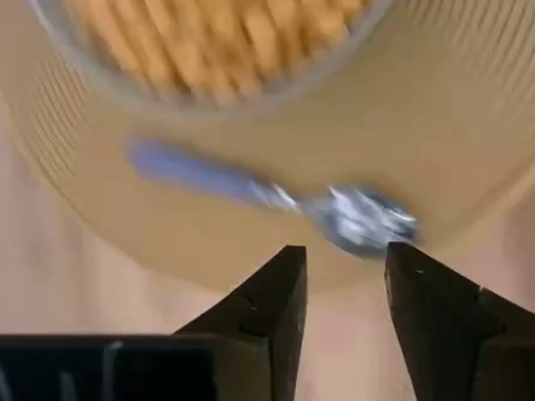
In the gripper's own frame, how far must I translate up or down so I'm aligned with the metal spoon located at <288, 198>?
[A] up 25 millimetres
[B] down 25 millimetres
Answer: [B] down 25 millimetres
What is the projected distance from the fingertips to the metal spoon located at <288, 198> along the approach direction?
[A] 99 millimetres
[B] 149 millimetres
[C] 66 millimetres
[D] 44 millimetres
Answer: [A] 99 millimetres
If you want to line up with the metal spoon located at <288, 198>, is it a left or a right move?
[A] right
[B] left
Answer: [B] left
